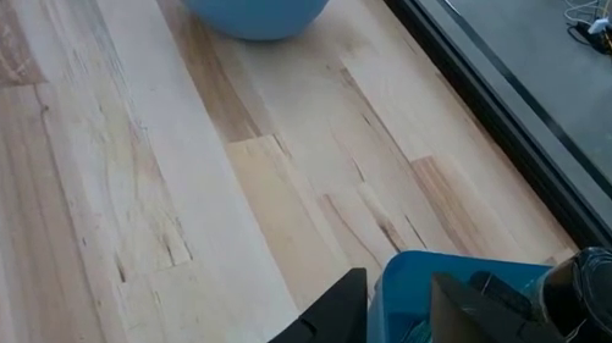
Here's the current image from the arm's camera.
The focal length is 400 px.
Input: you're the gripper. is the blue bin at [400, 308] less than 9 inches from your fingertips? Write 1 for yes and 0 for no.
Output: 1
